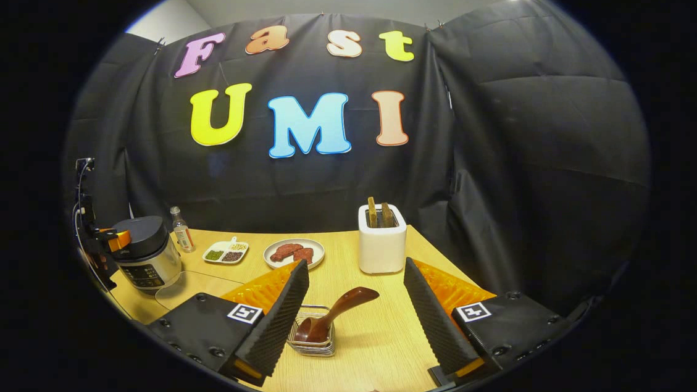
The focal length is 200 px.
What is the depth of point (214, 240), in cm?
64.8
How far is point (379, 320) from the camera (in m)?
0.305
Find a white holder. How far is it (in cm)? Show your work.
Position in the image: (383, 241)
Endpoints: (359, 239), (405, 238)
Apparent span = sqrt((405 - 359)**2 + (239 - 238)**2) = 46 px
Actual span ~ 11.4 cm
Depth = focal length * actual span / apparent span = 200 * 11.4 / 46 = 49.6 cm
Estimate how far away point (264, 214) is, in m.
0.843
